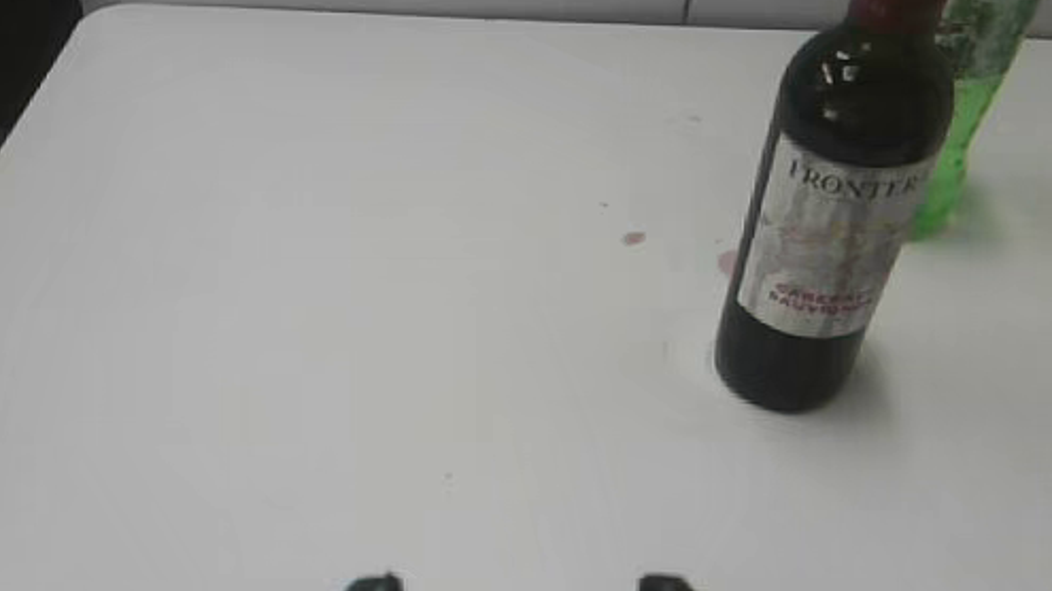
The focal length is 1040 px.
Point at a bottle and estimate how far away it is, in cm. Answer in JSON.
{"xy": [866, 90], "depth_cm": 34.7}
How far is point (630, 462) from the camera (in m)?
0.435
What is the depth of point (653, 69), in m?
0.656
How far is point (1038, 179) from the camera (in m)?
0.581
